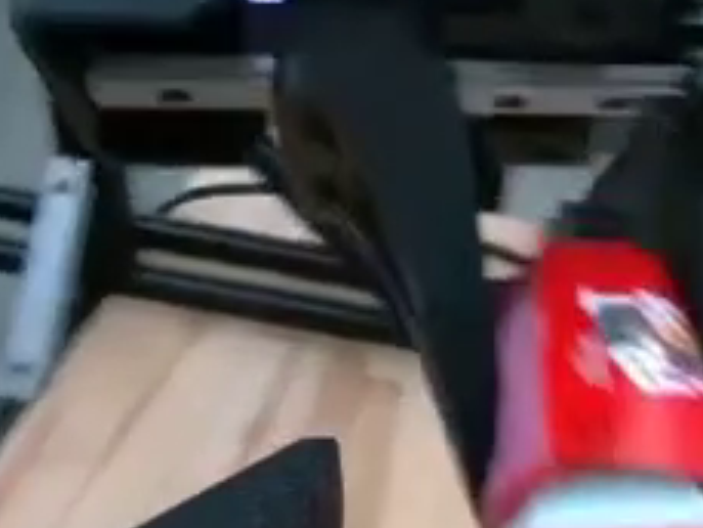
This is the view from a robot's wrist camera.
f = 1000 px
1. Tell me the distance between the camera and the spot at (x=504, y=69). In inches, please. No need to be exact. Reply in plain English.
The distance between the lens and the spot at (x=504, y=69) is 7 in.
2. Depth of the spot at (x=1, y=431) from the viewer, in inches? No need to be exact. Reply in plain English.
The spot at (x=1, y=431) has a depth from the camera of 25 in.
3. Work out how much farther the spot at (x=78, y=409) lies from the camera than the spot at (x=391, y=10) does. In inches, please. No need to be exact. Reply in plain English.
From the viewpoint, the spot at (x=78, y=409) is farther than the spot at (x=391, y=10) by approximately 19 in.
4. Distance of the spot at (x=182, y=93) from the lens, in inches? No need to be exact. Reply in plain English.
The camera sees the spot at (x=182, y=93) at a depth of 7 in.
5. Of the two, the spot at (x=529, y=520) and the spot at (x=142, y=504), which one is farther back? Reply in plain English.
Of the spot at (x=529, y=520) and the spot at (x=142, y=504), the one with the larger depth is the spot at (x=142, y=504).
